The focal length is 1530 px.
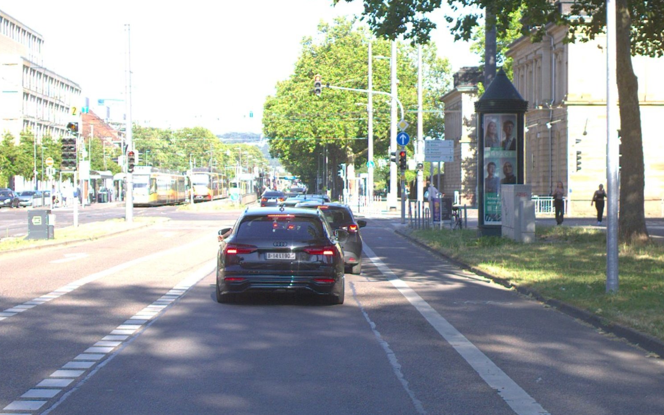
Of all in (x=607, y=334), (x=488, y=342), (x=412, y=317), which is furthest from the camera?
(x=412, y=317)

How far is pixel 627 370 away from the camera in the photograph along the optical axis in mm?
14389

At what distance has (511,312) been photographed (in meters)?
21.1

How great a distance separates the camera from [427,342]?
16883 mm

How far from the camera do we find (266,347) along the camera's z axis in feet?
52.8

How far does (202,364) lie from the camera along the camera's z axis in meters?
14.4

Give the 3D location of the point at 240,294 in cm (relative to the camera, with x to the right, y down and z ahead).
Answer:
(-133, 126, 2235)

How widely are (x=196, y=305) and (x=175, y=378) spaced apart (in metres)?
8.80

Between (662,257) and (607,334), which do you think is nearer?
(607,334)

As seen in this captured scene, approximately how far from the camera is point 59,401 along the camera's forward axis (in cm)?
1163

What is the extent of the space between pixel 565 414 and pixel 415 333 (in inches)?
262

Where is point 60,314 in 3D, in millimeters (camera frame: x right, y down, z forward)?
(-3516, 1375, 19865)

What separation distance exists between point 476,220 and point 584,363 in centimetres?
4014

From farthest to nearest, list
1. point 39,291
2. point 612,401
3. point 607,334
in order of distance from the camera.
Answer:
point 39,291
point 607,334
point 612,401

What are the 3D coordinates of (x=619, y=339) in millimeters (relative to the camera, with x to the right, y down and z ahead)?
(3305, 1511, 17550)

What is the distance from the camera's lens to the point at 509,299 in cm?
2426

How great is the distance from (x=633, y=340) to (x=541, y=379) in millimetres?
3899

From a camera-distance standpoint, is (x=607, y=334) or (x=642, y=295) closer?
(x=607, y=334)

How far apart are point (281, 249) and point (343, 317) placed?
2.13m

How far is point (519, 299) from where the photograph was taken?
24315mm

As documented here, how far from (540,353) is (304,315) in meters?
5.21

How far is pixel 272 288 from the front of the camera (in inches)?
859

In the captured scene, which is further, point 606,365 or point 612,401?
point 606,365
